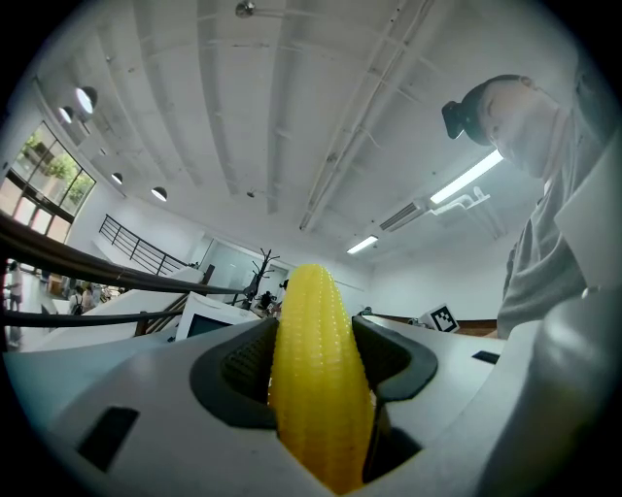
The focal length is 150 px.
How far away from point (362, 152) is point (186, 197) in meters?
5.71

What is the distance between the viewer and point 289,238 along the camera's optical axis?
4.68m

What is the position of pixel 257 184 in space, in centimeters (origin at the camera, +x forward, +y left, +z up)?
(372.3, 151.2, 172.1)

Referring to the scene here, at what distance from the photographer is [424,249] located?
10.310ft

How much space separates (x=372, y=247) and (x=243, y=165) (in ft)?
13.53

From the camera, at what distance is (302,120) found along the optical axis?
189.3 centimetres

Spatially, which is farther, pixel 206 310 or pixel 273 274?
pixel 273 274

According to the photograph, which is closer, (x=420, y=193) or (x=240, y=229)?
(x=420, y=193)

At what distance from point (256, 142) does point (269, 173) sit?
29.16 inches

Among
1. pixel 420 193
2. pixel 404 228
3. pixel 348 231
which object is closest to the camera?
pixel 420 193

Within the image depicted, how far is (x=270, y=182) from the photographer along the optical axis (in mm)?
3366

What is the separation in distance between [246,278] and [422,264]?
551.5 centimetres

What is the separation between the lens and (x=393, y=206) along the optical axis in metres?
2.73

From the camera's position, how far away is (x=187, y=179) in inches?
149.51

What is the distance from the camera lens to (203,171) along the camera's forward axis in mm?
3551

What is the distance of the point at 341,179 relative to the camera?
268.1 cm

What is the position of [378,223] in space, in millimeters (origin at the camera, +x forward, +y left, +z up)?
(3231, -1547, 551)

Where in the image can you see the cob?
(316, 388)
